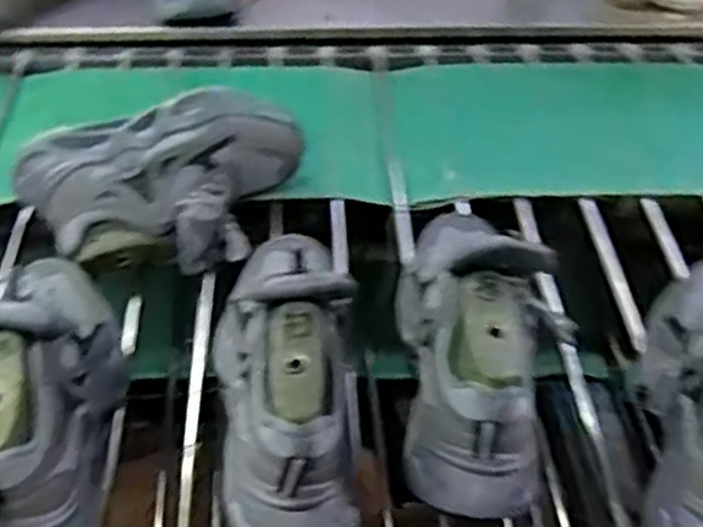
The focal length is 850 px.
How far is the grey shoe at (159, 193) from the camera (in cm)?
88.5
